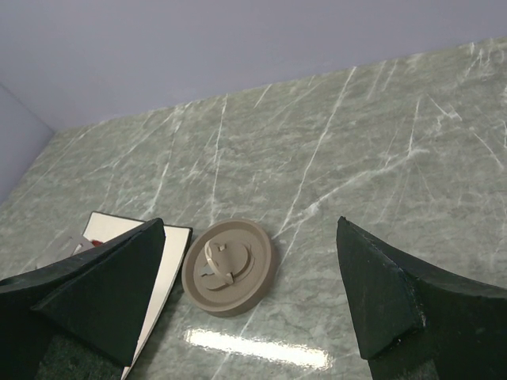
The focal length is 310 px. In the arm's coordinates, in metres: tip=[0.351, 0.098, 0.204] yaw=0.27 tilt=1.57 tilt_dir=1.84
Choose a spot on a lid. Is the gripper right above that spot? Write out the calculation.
Lid: at (230, 265)
Spot straight below the gripper: (337, 332)
Error right in the image ~ -0.107 m
Error up in the image ~ 0.077 m
Image right, in the arm's axes = (cos(yaw), sin(yaw)) = (cos(0.27), sin(0.27)) = (0.964, 0.267)
Image up, in the arm's axes = (-sin(yaw), cos(yaw)) = (-0.267, 0.964)
Move = error right * image right + error up * image up = -0.107 * (0.964, 0.267) + 0.077 * (-0.267, 0.964) = (-0.124, 0.046) m
Target = tip + move = (0.351, 0.098) + (-0.124, 0.046) = (0.227, 0.144) m
Length of the move = sqrt((-0.124)**2 + 0.046**2) = 0.132 m
Lined up (within 0.02 m)? 0.132 >= 0.02, so no
